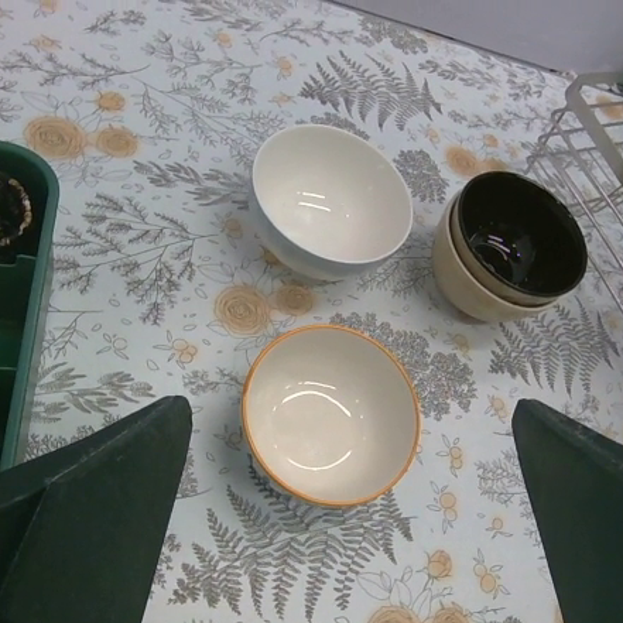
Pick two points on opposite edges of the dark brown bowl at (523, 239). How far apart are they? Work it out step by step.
True size ≈ 11.1 cm
Opposite edges: (463, 190), (572, 289)
Size in pixels = √((572 − 463)² + (289 − 190)²) = 147 px
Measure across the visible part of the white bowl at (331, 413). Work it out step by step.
True size ≈ 11.1 cm
Opposite edges: (331, 327), (331, 505)
Size in pixels = 505 − 327 = 178 px
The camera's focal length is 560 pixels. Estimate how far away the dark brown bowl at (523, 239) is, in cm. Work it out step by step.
Depth = focal length × true size / size in pixels = 560 × 11.1 / 147 = 42.3 cm
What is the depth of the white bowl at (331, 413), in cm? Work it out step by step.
Depth = focal length × true size / size in pixels = 560 × 11.1 / 178 = 34.9 cm
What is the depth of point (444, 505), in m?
0.39
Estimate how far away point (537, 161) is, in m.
0.59
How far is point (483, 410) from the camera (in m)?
0.44
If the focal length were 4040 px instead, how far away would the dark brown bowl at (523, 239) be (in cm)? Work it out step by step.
Depth = focal length × true size / size in pixels = 4040 × 11.1 / 147 = 305.1 cm
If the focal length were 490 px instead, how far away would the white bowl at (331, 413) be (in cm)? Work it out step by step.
Depth = focal length × true size / size in pixels = 490 × 11.1 / 178 = 30.6 cm
